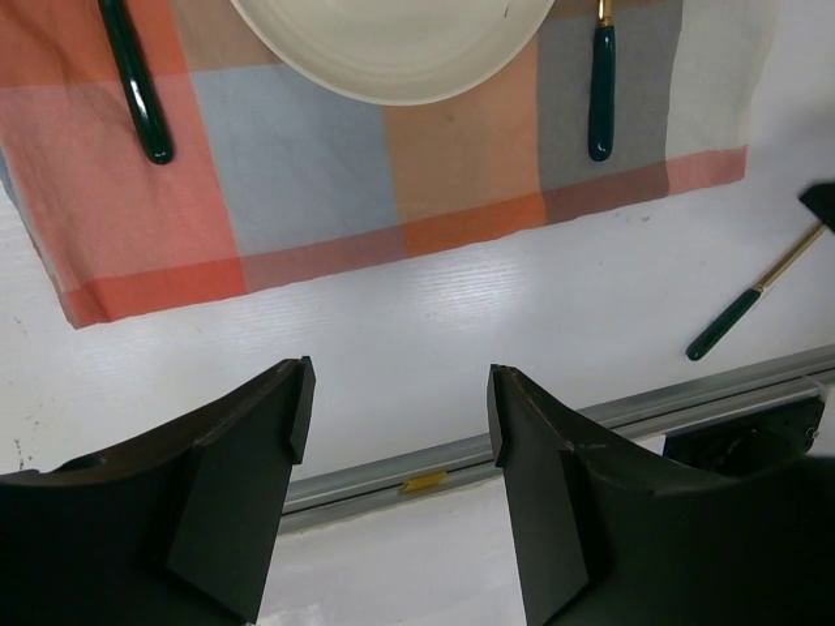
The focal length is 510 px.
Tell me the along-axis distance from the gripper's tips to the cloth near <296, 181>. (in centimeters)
17.5 centimeters.
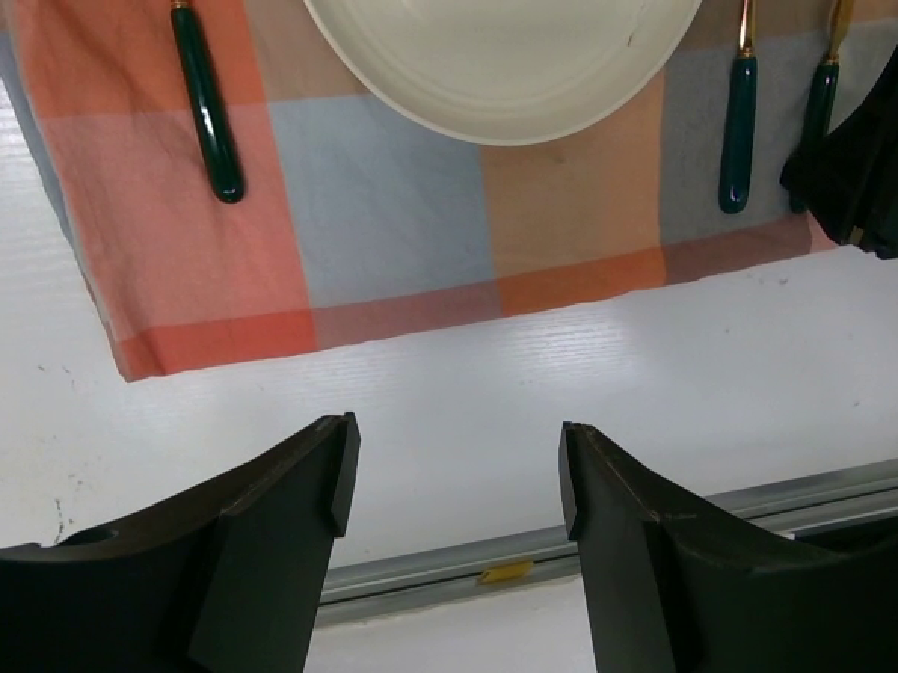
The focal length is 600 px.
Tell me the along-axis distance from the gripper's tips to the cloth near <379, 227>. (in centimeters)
17.3 centimeters.
